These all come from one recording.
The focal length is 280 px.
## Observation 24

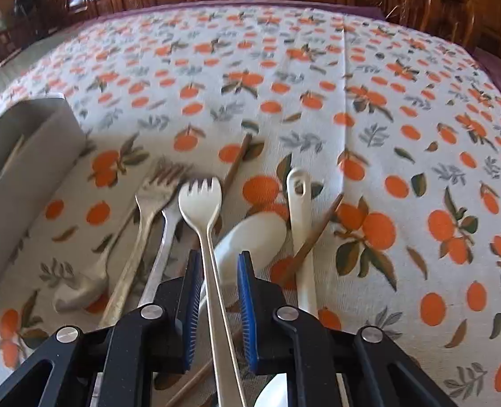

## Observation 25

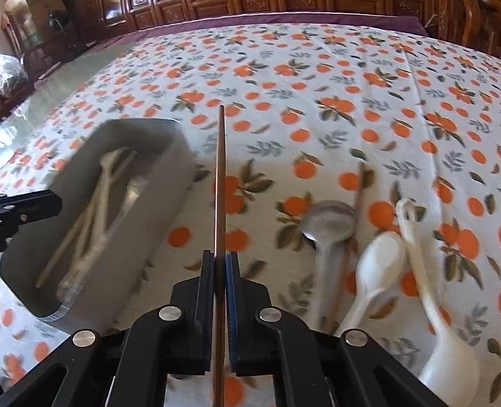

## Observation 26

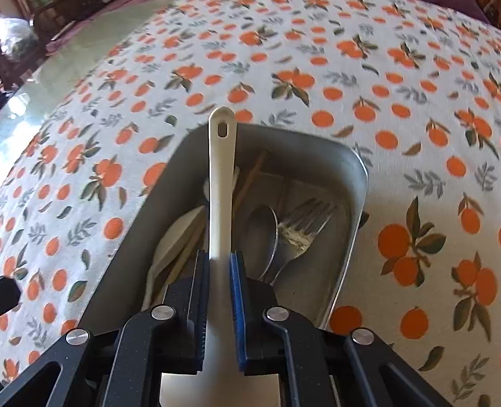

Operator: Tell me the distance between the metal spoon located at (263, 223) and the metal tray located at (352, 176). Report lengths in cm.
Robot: It comes to 6.9 cm.
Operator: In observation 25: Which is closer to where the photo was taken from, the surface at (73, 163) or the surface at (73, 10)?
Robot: It looks like the surface at (73, 163) is nearer.
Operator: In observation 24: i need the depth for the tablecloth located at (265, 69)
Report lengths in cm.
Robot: I'd estimate 29.9 cm.
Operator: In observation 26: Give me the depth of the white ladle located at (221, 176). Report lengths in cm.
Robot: It's roughly 14.1 cm from the lens.
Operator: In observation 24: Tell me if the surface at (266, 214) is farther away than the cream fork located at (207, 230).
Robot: Yep
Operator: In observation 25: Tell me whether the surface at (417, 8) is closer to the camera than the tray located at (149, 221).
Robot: Nope
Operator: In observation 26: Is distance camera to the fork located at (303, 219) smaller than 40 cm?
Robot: Yep
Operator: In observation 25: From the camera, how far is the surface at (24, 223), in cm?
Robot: That's 14.9 cm.
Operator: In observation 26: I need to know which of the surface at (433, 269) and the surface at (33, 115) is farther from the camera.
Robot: The surface at (33, 115) is the farther one.
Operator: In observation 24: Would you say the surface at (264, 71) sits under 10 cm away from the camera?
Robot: Nope
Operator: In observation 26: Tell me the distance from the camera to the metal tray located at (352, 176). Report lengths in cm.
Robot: 16.1 cm from the camera.
